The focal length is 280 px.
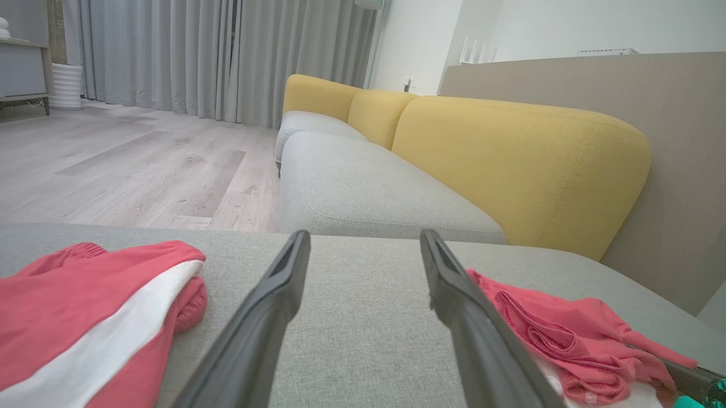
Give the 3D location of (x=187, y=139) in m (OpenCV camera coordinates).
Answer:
(-1.368, -0.598, 2.119)

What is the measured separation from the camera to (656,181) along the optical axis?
71.8 centimetres

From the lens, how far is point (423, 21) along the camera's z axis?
2.09 meters

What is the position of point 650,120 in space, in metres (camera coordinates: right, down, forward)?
(0.806, -0.269, 0.738)

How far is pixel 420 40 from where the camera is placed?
6.948 ft

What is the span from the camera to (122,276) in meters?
0.19

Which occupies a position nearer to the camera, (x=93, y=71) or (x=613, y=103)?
(x=613, y=103)

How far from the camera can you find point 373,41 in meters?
3.23

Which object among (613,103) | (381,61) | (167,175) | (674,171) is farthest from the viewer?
(381,61)

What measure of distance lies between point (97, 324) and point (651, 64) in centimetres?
124.1

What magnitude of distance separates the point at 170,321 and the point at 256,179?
156.8 cm

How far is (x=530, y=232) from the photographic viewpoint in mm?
736

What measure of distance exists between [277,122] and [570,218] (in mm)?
3311

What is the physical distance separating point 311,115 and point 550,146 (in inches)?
76.40

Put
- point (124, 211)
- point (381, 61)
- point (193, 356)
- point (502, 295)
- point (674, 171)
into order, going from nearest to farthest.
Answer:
1. point (193, 356)
2. point (502, 295)
3. point (674, 171)
4. point (124, 211)
5. point (381, 61)

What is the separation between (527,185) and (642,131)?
38.4 cm

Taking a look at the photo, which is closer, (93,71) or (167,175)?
(167,175)

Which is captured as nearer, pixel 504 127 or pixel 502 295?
pixel 502 295

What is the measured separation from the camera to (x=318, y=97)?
8.490 feet

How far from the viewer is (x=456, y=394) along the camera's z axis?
0.20m

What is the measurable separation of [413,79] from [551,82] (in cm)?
129.2

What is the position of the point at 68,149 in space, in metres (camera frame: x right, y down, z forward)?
(-1.618, -0.370, 1.437)

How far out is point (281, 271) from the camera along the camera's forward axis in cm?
8.6
